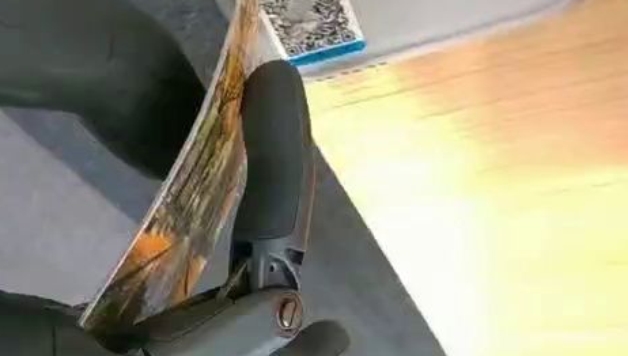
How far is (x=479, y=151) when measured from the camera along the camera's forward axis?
23.4 centimetres

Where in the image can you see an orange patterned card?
(193, 178)

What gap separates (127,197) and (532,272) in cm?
153.6

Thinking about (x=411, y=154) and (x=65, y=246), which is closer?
(x=411, y=154)

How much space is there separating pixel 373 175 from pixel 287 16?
115 mm

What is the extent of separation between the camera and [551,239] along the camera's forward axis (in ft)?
0.93

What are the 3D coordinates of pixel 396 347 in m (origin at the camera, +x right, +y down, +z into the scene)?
(0.331, 0.705, 2.507)

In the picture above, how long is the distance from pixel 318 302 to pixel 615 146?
6.649 feet

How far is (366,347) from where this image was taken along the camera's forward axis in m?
2.54

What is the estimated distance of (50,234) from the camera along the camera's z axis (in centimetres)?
192.8

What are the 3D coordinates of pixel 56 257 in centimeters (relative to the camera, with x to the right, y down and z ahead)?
(-95.8, 29.7, 207.1)

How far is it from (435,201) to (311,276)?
180.2 cm

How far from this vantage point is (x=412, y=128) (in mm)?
224

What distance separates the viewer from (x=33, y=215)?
1.82m

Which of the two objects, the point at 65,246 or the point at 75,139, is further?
the point at 65,246

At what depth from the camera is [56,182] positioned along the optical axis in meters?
1.66

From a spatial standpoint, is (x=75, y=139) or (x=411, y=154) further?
(x=75, y=139)

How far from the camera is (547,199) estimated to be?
259 mm
